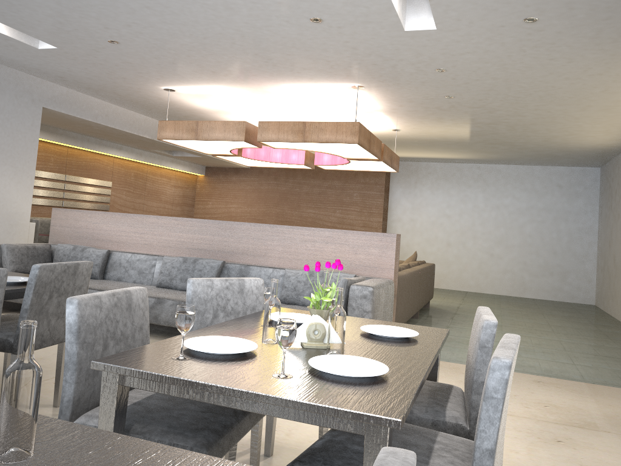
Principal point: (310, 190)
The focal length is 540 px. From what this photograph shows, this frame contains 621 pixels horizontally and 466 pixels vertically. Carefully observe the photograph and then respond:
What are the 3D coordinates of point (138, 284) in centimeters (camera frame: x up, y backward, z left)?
(-89, -505, 162)

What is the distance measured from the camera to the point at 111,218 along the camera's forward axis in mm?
5576

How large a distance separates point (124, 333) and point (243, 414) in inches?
17.9

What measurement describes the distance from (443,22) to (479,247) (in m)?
7.43

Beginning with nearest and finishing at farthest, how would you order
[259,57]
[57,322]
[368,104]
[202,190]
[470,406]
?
[470,406]
[57,322]
[259,57]
[368,104]
[202,190]

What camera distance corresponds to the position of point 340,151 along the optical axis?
6.19 meters

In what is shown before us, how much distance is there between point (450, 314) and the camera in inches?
281

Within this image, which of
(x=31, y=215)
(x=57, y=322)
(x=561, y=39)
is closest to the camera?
(x=57, y=322)

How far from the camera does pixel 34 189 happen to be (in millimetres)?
7817

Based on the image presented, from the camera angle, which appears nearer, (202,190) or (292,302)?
(292,302)

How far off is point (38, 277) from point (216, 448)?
134 cm

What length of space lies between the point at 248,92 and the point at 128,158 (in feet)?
14.5

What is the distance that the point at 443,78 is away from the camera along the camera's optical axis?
16.6ft

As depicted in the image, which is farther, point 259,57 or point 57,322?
point 259,57

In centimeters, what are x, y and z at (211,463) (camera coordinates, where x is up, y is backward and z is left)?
(-42, -83, 15)

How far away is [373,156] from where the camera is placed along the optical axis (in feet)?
21.1

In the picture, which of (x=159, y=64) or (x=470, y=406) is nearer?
(x=470, y=406)

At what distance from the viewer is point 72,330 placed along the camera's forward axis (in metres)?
1.49

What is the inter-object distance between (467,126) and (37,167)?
6164mm

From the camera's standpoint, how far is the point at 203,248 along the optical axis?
5192 mm

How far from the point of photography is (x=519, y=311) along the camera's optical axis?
7.95 metres

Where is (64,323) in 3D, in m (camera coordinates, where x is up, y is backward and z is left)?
(-0.62, -2.51, 1.15)

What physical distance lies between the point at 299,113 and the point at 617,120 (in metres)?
3.82
